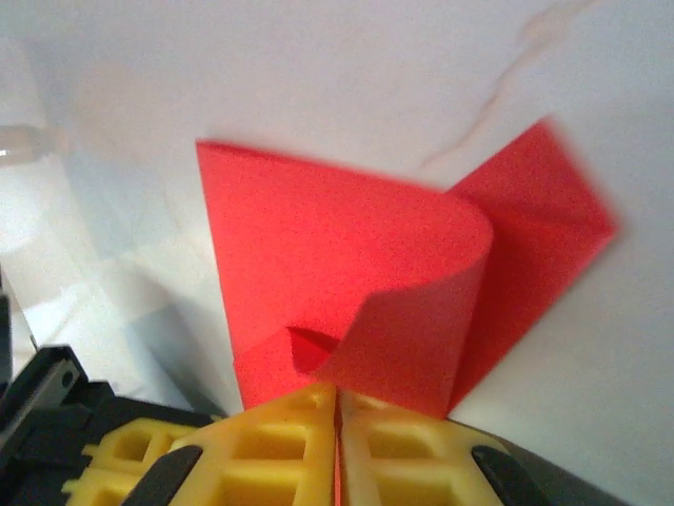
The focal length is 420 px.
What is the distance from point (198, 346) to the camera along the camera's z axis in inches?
5.86

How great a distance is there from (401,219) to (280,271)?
0.116 feet

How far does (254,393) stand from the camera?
116mm

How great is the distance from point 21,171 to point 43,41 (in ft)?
0.481

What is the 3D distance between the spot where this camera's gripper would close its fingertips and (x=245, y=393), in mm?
39

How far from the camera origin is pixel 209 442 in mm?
65

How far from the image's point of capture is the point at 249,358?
0.113m

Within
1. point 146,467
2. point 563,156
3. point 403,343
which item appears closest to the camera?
point 563,156

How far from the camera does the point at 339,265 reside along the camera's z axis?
78 mm

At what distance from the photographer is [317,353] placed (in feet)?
0.278

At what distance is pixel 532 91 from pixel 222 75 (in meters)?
0.062

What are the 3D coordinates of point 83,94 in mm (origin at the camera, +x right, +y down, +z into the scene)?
(-86, -54, 141)

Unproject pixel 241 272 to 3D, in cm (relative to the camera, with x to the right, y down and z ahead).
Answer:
(-2.3, 0.5, 10.3)

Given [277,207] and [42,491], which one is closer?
[277,207]

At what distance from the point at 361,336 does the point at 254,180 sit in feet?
0.128

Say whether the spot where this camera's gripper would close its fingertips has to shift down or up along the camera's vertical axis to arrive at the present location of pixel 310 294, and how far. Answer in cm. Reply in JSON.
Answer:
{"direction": "up", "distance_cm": 2.5}

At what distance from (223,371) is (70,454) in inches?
1.96

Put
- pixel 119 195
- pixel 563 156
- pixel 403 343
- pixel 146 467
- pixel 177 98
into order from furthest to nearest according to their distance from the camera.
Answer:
pixel 119 195 → pixel 146 467 → pixel 177 98 → pixel 403 343 → pixel 563 156

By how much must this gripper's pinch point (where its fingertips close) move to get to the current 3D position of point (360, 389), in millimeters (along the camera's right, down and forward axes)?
(4, -8, -16)

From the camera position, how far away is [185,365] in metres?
0.166

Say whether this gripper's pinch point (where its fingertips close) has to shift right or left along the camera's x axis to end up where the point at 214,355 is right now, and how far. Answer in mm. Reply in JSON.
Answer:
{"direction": "left", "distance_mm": 43}

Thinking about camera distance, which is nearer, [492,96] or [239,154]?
[492,96]

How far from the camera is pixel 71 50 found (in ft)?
0.444

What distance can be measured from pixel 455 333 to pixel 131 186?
121 mm

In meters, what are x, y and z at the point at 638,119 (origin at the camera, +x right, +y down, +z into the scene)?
(0.030, -0.013, 0.041)

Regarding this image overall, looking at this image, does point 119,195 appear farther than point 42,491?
Yes

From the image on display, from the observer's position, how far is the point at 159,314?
0.548 ft
